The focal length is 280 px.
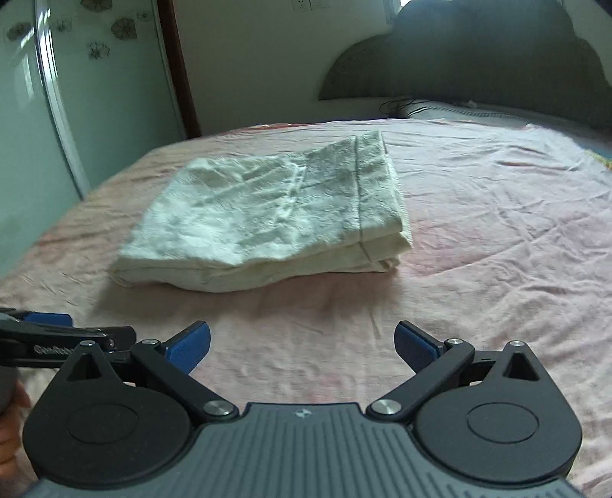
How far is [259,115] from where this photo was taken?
1.400 meters

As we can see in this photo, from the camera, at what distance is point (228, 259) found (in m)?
0.229

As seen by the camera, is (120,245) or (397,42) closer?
(120,245)

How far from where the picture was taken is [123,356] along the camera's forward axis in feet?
0.256

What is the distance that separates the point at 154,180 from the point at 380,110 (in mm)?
1125

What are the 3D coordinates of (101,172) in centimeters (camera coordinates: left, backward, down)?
(79.7, -89.5, -32.7)

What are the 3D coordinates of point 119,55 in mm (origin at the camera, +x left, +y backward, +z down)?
(818, -847, -893)

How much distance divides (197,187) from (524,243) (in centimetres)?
39.7

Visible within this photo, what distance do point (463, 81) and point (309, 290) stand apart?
144.2 centimetres

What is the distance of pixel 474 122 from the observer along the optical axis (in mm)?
597

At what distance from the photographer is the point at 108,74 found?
0.822m

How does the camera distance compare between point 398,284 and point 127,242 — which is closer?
point 398,284

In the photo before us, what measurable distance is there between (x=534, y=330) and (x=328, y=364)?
15.7 centimetres

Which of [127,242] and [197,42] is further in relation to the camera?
[197,42]

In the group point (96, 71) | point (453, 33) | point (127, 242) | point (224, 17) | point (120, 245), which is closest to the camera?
point (127, 242)

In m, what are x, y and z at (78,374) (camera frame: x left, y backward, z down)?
(0.068, -0.062, 0.037)

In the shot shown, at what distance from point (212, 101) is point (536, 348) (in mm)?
1680

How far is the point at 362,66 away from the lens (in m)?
1.135

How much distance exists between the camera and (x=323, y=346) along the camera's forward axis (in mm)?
189

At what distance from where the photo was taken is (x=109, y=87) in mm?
852

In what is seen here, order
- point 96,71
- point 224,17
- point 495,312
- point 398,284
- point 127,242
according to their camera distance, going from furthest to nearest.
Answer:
point 224,17, point 96,71, point 127,242, point 398,284, point 495,312

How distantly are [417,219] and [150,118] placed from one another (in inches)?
54.60

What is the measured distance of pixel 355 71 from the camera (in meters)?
1.158
